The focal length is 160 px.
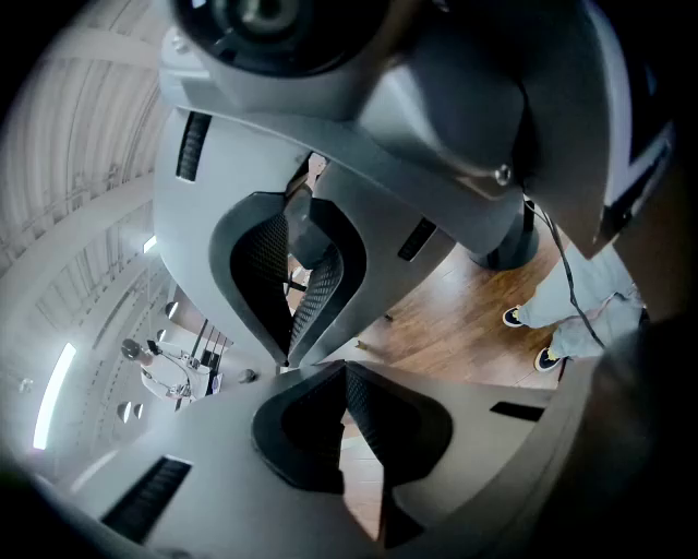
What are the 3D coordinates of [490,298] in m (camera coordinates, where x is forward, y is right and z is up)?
(0.815, 0.899, -0.148)

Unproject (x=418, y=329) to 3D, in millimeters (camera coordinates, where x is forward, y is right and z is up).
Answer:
(1047, 509, -376)

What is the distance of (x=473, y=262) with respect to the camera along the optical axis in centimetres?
101.4

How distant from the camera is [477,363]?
2.280 feet

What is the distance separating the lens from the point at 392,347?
1096mm

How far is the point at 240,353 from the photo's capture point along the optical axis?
1.110 metres

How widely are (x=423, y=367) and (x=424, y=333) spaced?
0.722 ft

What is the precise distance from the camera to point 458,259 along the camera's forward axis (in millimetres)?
1114

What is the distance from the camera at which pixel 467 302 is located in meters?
0.907

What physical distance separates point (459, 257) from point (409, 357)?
0.834 meters

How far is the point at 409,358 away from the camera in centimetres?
97.4

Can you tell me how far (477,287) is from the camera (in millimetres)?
907

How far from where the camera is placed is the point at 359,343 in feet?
4.247

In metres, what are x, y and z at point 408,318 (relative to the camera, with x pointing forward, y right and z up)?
(1.144, 0.472, -0.322)
